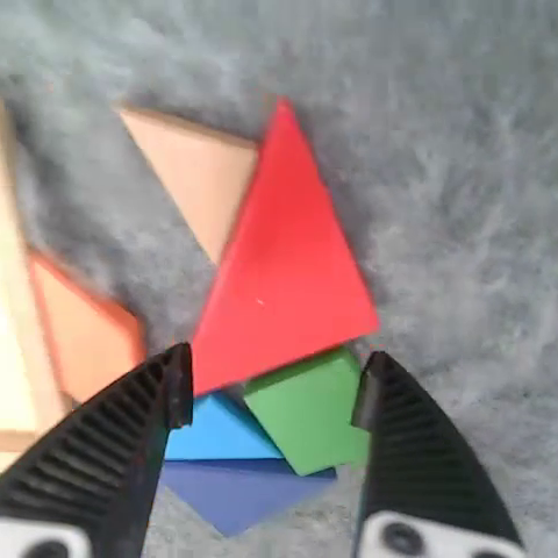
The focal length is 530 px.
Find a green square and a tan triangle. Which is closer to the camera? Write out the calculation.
Green square: at (302, 401), depth ~ 16.4 cm
Tan triangle: at (204, 165), depth ~ 12.9 cm
Compare the depths: 12.9 < 16.4
Answer: tan triangle
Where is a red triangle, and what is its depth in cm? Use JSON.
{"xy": [288, 297], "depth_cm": 14.6}
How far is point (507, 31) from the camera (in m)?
0.118
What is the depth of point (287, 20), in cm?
12.0
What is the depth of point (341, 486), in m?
0.191
